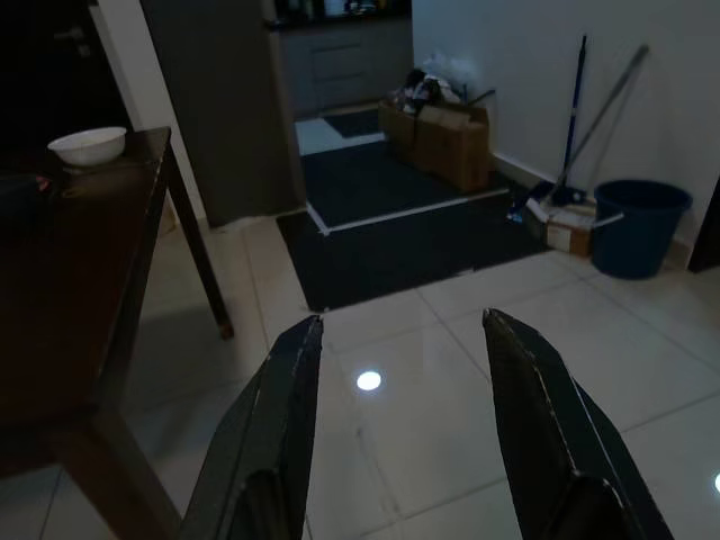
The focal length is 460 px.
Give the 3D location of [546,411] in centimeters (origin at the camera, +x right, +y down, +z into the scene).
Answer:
(3.0, 2.4, 7.5)

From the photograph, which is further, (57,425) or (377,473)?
(377,473)

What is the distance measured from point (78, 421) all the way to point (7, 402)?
7.3 centimetres

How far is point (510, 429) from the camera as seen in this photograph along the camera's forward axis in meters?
0.089

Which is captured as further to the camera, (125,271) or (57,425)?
(125,271)

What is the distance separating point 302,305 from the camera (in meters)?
1.648

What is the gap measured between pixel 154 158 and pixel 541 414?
1.048 metres

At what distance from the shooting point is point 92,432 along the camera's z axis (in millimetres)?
383

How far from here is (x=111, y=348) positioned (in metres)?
0.449

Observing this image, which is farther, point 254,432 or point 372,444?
point 372,444

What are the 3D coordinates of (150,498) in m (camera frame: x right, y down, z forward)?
(-0.205, 0.222, 0.434)

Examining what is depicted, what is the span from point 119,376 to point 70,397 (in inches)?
2.15

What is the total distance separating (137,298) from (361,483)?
711mm

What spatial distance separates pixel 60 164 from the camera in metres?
1.010

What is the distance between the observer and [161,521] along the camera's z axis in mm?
447

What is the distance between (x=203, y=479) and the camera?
0.232 ft

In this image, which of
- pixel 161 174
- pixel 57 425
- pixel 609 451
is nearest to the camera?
pixel 609 451

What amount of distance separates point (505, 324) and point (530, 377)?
1.9 cm

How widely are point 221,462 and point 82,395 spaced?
39.8cm

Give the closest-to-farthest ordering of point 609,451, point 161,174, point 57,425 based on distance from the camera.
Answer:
point 609,451 → point 57,425 → point 161,174

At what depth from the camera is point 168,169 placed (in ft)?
3.351

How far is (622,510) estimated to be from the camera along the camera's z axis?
6.4 centimetres

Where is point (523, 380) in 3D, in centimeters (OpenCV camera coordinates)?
(2.9, 2.1, 8.5)
